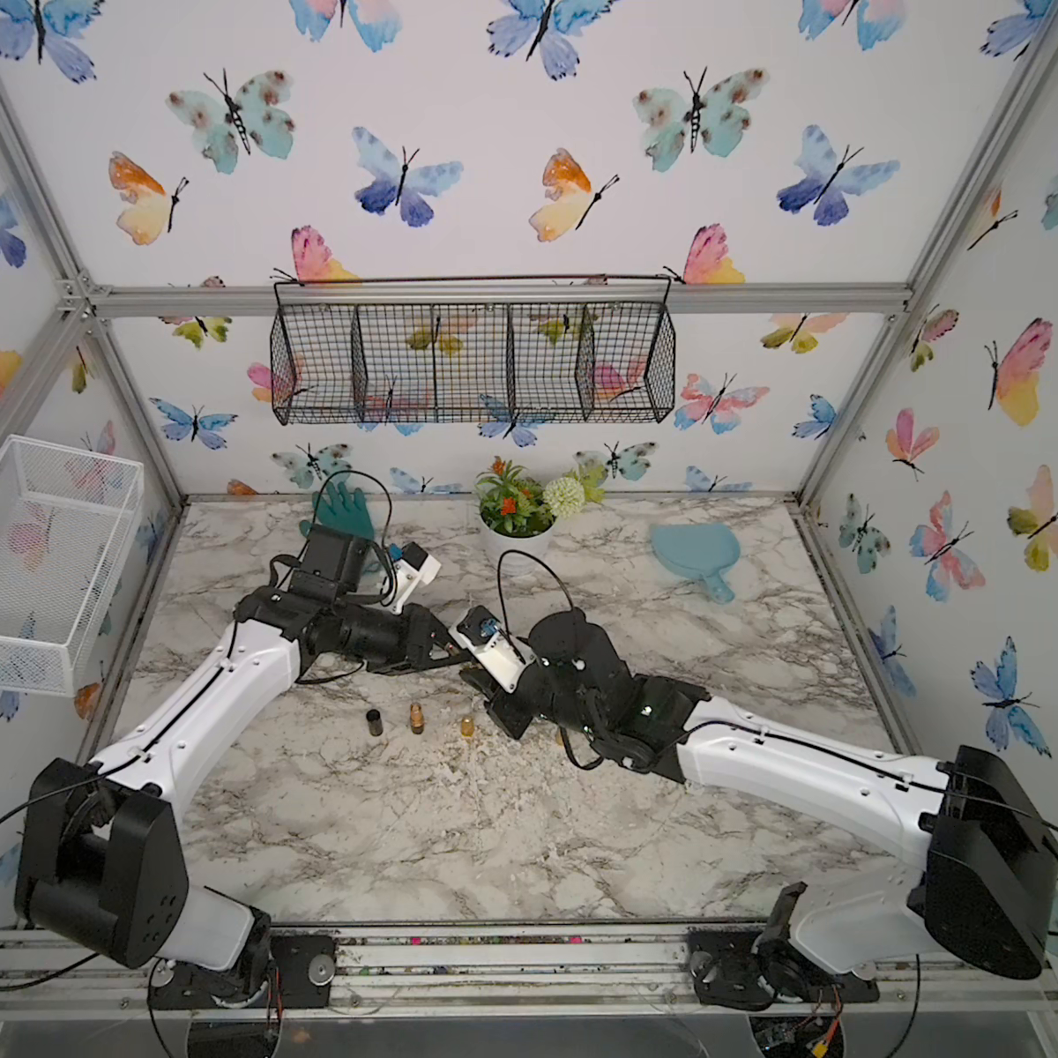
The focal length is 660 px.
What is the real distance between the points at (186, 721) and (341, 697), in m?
0.501
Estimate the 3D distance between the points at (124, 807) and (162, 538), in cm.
90.4
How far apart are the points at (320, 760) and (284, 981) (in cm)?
26.2
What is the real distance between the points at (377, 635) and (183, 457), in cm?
70.2
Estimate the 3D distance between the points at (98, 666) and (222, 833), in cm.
37.4
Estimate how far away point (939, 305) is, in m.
0.934
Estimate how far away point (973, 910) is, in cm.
42.5
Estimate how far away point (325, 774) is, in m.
0.902
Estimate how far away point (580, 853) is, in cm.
84.2
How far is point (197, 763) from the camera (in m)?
0.479
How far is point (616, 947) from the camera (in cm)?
77.6
